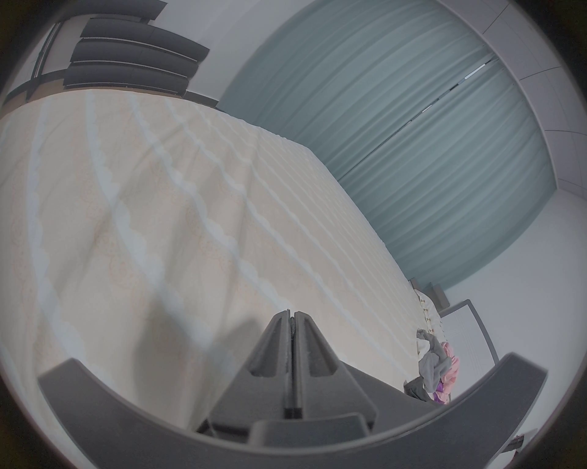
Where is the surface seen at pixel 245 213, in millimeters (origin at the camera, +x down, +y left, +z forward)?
(-28, 63, 202)

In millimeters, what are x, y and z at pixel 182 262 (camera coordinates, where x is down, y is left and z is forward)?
(23, 90, 112)

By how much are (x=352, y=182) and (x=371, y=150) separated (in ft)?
1.054

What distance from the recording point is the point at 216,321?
10.6 cm

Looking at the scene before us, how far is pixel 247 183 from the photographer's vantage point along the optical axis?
244 mm

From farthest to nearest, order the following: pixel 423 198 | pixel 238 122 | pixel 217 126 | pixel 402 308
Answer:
pixel 423 198
pixel 402 308
pixel 238 122
pixel 217 126

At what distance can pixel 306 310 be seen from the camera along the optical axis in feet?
0.598

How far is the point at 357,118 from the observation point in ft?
3.486

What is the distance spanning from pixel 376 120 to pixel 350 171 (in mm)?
493

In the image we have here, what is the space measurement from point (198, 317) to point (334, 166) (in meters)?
1.438

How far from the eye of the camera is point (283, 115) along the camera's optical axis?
126.9cm

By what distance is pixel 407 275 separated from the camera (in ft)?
4.666

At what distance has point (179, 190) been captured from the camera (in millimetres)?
144

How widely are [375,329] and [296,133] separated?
1526mm

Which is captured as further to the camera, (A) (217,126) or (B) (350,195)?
(B) (350,195)

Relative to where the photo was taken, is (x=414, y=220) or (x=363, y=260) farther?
(x=414, y=220)

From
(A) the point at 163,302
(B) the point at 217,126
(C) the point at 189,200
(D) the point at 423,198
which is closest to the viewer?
(A) the point at 163,302

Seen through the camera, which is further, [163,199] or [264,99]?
[264,99]

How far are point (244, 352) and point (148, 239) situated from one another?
0.388 feet

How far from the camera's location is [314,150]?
130.9cm

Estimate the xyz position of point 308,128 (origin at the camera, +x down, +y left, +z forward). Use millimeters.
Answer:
(-939, -141, 1241)

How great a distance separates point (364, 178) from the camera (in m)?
1.250

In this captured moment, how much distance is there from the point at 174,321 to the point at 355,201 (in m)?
1.471
